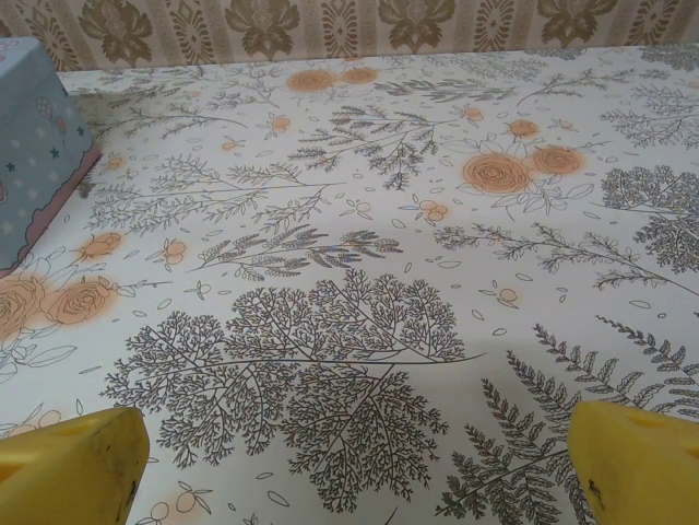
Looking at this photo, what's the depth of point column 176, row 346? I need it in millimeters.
194
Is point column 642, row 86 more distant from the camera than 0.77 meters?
No
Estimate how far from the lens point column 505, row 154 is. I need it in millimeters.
274
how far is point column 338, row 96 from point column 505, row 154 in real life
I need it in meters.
0.139
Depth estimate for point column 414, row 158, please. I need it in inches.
10.9
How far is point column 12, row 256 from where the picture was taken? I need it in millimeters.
229
